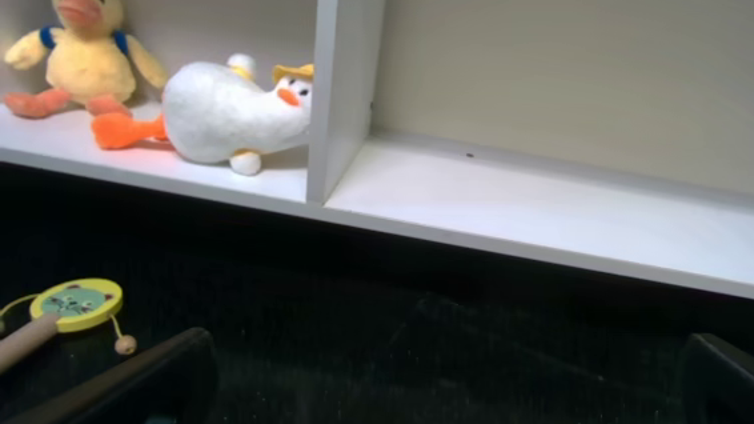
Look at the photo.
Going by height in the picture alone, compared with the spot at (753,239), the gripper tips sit lower.
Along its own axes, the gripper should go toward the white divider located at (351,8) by 5.3 cm to the left and 5.3 cm up.
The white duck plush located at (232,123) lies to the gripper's left.
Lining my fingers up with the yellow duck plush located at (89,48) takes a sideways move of 29.8 cm to the left.
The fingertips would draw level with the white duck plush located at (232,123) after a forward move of 23.0 cm.
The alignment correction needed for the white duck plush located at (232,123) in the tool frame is 14.3 cm to the left and 2.1 cm down.
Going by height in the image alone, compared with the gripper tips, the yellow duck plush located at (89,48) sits higher.
